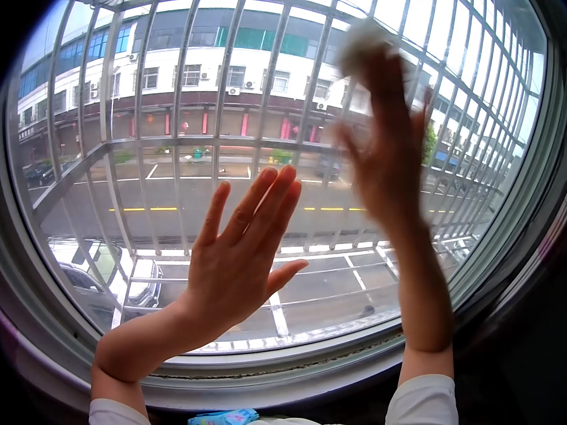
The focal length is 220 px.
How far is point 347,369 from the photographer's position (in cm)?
45.6

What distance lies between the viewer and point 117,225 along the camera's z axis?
2.050 feet

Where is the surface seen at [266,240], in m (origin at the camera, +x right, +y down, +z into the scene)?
(-0.015, 0.024, 0.189)

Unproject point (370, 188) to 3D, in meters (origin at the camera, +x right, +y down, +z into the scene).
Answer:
(0.068, -0.020, 0.163)

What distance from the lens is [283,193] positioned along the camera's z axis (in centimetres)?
18.6

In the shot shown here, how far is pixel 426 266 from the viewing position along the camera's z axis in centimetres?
18.2

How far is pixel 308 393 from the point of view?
15.94 inches

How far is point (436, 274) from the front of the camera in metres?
0.186

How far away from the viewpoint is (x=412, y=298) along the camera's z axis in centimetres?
20.9

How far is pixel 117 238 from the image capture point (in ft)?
2.026

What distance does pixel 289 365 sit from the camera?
1.430 feet

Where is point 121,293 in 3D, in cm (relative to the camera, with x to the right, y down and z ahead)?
(-56.4, 26.3, 55.3)
